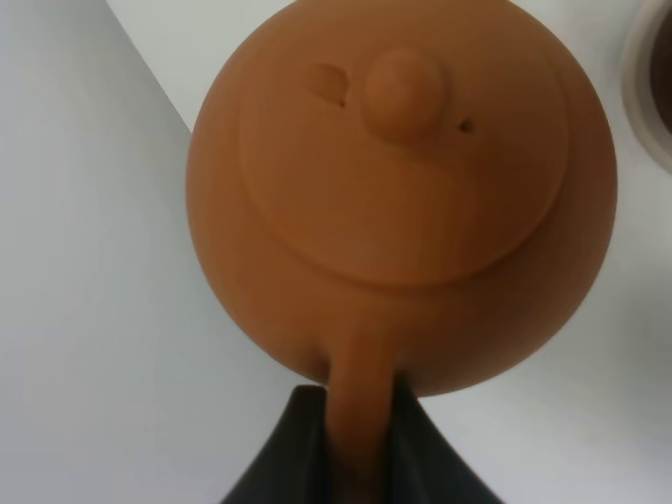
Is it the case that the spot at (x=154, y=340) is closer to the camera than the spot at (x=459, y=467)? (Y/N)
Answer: N
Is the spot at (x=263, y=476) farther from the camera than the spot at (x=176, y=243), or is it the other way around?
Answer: Farther: the spot at (x=176, y=243)
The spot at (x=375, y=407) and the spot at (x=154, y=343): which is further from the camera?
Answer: The spot at (x=154, y=343) sits farther back.
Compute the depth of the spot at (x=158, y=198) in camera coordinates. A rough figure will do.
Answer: I'd estimate 40 cm.
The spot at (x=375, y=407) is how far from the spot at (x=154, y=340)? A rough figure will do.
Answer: Straight line: 30 cm.
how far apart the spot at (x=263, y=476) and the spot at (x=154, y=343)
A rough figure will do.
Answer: My estimate is 31 cm.
